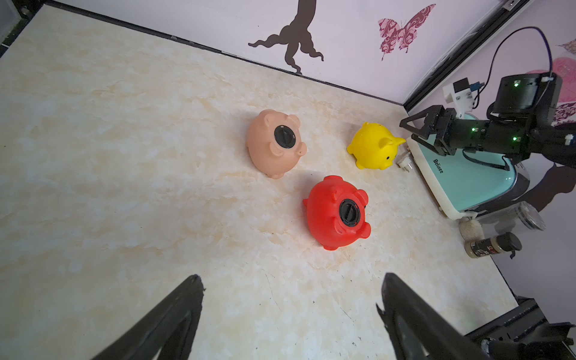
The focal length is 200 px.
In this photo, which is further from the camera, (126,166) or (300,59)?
(300,59)

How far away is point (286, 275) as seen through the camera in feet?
1.114

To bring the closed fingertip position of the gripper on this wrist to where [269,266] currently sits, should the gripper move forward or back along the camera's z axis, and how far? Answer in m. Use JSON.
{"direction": "forward", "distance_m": 0.240}

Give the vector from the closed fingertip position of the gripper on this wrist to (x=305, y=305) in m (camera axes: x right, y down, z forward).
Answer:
(0.025, 0.153, 0.233)

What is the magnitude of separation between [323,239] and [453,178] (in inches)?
18.44

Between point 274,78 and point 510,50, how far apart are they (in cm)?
76.7

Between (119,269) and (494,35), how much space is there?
1.157 meters

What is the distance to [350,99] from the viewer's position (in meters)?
0.701

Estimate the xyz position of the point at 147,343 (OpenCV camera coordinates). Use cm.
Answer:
(-4.3, 4.9, 6.2)

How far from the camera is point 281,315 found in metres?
0.308

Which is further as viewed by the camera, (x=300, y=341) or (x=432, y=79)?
(x=432, y=79)

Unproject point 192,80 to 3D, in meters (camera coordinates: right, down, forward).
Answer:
(-0.227, -0.199, 0.469)

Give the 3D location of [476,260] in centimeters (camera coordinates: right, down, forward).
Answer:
(50.2, 22.3, 54.1)

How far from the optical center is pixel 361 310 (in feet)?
1.175

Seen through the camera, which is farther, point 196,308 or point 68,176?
point 68,176

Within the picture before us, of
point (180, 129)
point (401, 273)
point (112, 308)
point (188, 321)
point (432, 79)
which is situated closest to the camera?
point (188, 321)

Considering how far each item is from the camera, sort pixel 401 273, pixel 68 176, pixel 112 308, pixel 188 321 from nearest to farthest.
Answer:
1. pixel 188 321
2. pixel 112 308
3. pixel 68 176
4. pixel 401 273

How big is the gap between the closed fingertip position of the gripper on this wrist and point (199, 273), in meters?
0.255

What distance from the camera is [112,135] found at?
1.121 feet

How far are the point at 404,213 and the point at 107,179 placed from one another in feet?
2.036

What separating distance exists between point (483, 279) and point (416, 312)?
665 millimetres

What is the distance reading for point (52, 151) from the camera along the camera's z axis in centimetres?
29.8

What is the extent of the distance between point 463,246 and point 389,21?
2.170 feet

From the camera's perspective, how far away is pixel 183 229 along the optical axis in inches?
12.37

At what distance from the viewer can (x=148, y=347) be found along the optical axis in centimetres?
6.2

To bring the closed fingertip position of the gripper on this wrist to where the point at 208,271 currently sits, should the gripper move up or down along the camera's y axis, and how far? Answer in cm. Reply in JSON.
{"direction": "down", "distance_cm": 8.8}

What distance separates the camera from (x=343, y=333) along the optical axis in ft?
1.077
